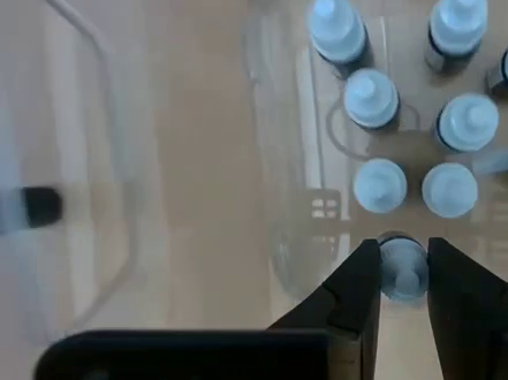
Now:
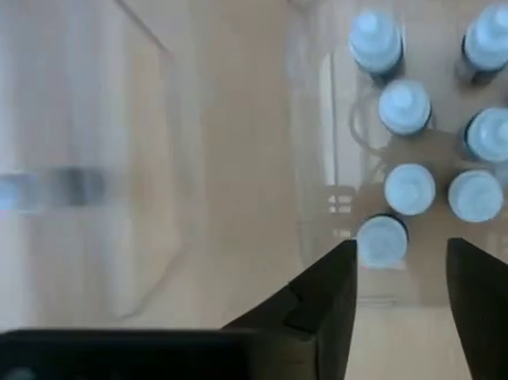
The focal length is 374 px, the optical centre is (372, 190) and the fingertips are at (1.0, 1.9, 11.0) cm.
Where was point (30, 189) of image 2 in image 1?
out of view
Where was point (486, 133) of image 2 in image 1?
[456, 120]
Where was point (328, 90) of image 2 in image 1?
[308, 92]
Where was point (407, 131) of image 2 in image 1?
[374, 124]
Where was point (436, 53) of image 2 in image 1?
[408, 44]
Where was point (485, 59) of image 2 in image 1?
[452, 43]
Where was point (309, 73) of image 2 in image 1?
[276, 69]
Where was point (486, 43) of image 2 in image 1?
[451, 26]
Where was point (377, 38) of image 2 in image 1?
[336, 24]
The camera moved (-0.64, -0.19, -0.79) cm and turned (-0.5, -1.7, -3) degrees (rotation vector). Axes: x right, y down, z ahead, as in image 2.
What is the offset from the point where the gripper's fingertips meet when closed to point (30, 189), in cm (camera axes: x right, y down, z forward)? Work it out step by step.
In image 1: out of view, so can't triangulate
Depth ≈ 14.9 cm
Right of the camera ≈ -13.8 cm
Down from the camera ≈ -0.1 cm
From the fingertips = (right, down, depth) - fingertips = (-13.8, -0.1, 14.9) - (1.0, 1.9, 11.0) = (-14.8, -2.0, 3.9) cm
Between the fingers? no
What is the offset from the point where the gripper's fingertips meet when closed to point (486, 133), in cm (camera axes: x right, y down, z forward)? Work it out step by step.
In image 1: (456, 120)
Lens distortion: small
With the camera's turn undone = (456, 120) rotated by (0.5, 1.7, 3) degrees = (472, 121)
Shift in x = 472 - 486 = -14 px
Pixels from centre = 472 - 372 = 100 px
Depth = (focal length * move right - pixels from centre * move ahead) / shift = (374 * (-0.64) - 100 * (-0.79)) / (-14) = (-239.36 - (-79)) / (-14) = -160.36 / (-14) = 11.5 cm
Right of the camera = (x - centre x) * depth / focal length = (486 - 372) * 11.5 / 374 = 3.5 cm
Down from the camera = (y - centre y) * depth / focal length = (133 - 190) * 11.5 / 374 = -1.8 cm
From the fingertips = (right, down, depth) - fingertips = (3.5, -1.8, 11.5) - (1.0, 1.9, 11.0) = (2.5, -3.7, 0.5) cm
Between the fingers? no
